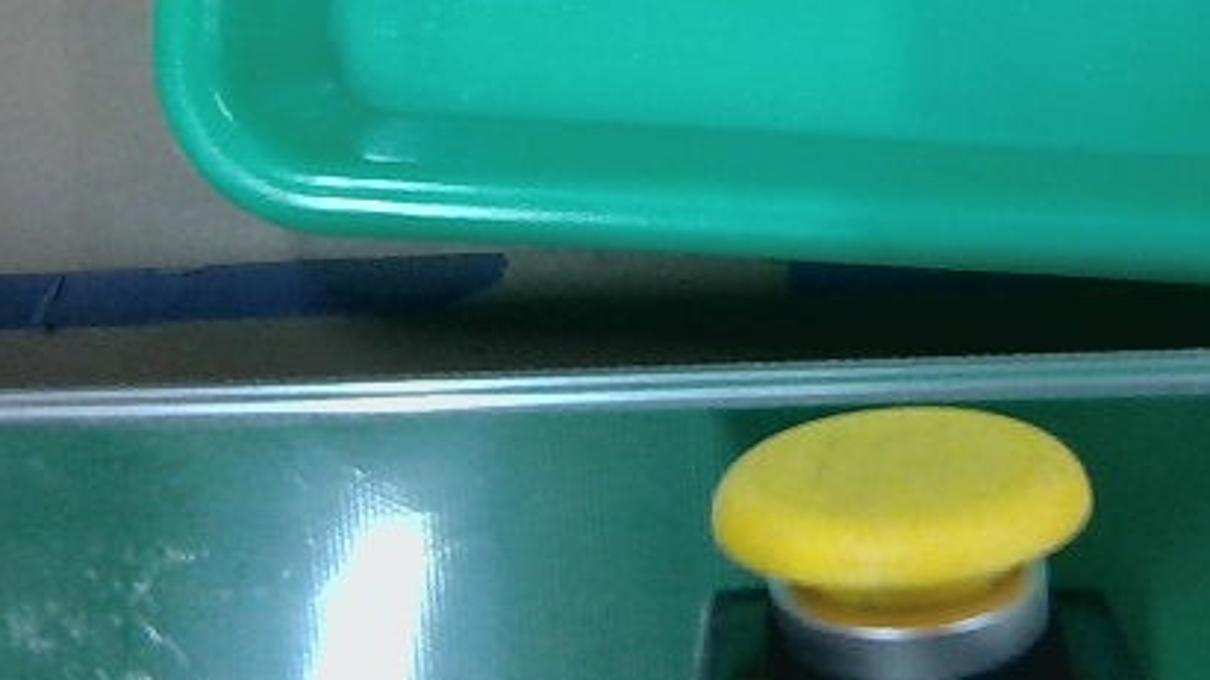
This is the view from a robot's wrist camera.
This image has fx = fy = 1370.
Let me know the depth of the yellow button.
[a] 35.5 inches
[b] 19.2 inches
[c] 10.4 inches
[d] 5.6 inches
[d] 5.6 inches
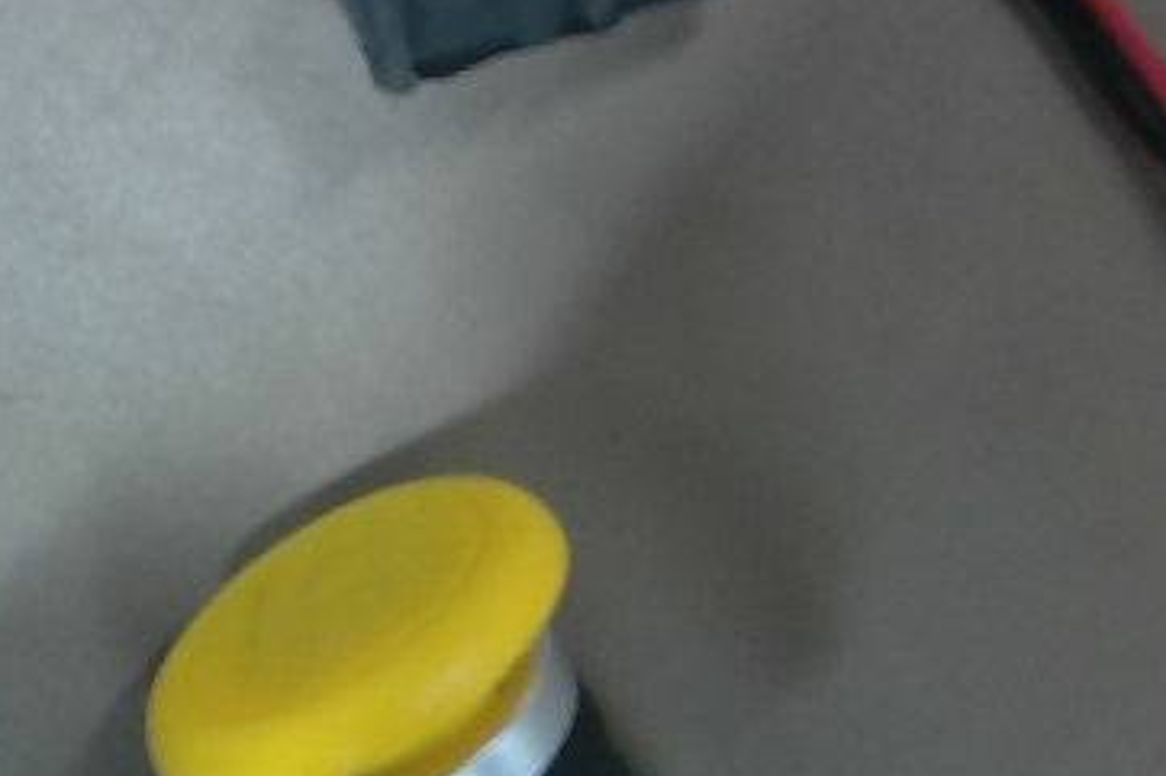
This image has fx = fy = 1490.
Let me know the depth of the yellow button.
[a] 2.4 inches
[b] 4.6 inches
[b] 4.6 inches
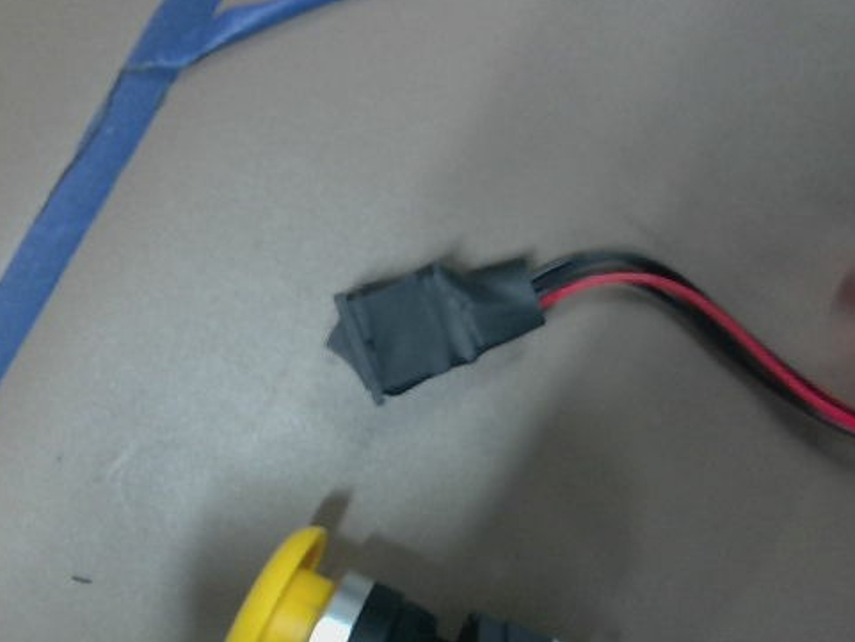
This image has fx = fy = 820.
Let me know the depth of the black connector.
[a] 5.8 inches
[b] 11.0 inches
[a] 5.8 inches
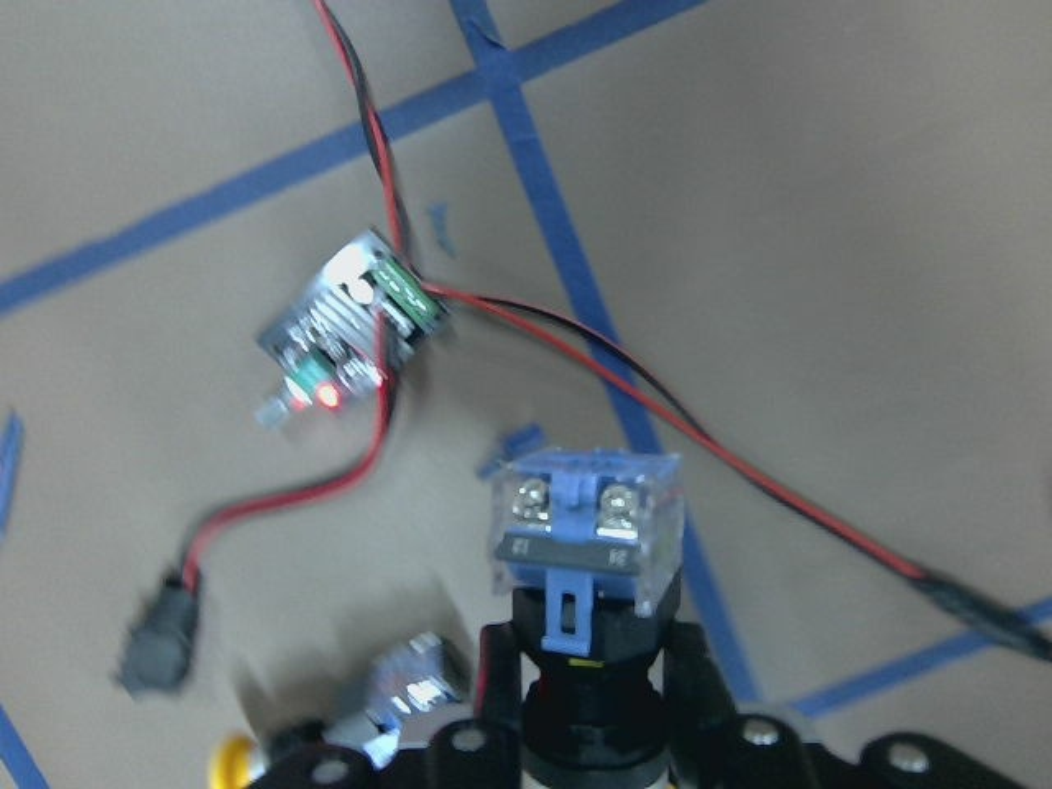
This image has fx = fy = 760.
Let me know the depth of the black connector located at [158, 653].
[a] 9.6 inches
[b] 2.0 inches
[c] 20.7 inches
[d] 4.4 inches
[a] 9.6 inches
